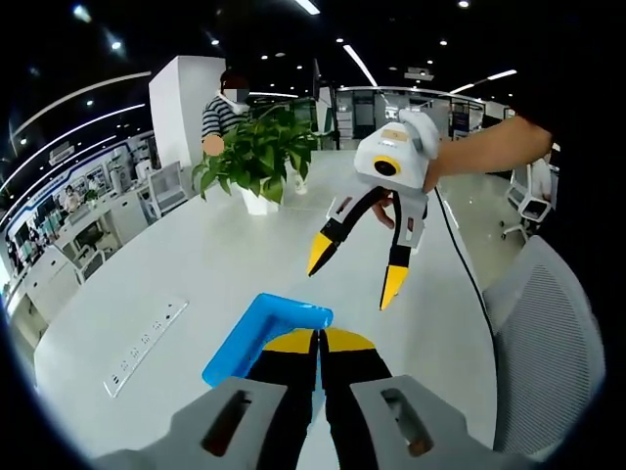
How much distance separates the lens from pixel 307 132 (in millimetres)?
575

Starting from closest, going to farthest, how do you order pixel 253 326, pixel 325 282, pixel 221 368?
pixel 221 368
pixel 253 326
pixel 325 282

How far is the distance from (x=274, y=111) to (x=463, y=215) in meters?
2.487

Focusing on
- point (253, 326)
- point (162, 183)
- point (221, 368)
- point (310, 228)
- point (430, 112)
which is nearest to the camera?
point (221, 368)

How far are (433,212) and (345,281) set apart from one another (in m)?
0.407

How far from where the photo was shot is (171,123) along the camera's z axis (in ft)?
7.286

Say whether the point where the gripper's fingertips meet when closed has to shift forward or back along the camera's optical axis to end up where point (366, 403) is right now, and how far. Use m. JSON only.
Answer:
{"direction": "back", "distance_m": 0.072}

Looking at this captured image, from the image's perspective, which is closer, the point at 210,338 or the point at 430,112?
the point at 210,338

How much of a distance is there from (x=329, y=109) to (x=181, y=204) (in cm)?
190.8

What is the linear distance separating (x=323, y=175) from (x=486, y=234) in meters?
1.989

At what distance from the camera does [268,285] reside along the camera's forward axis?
15.48 inches

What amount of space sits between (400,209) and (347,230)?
0.064 m

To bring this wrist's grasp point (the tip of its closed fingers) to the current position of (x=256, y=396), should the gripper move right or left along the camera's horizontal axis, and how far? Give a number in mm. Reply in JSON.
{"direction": "left", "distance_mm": 22}

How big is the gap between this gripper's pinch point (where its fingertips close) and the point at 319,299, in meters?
0.246

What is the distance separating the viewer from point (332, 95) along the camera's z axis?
1634 mm

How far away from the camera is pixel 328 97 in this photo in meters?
1.686

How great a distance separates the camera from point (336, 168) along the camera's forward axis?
3.609 feet

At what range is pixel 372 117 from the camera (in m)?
5.039

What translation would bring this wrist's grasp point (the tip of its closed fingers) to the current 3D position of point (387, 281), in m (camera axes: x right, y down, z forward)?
(0.069, -0.012, 0.081)

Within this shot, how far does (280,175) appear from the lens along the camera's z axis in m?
0.558

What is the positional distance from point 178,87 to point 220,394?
135.46 inches

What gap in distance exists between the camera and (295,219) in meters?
0.620

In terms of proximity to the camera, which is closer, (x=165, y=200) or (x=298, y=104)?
(x=165, y=200)

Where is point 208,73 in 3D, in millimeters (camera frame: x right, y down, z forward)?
(-1732, -2596, 2209)

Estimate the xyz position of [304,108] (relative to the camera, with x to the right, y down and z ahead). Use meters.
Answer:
(-0.319, -3.443, 4.835)

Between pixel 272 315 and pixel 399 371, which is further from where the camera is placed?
pixel 272 315

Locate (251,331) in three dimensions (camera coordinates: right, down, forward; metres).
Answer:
(-0.098, 0.146, 0.280)
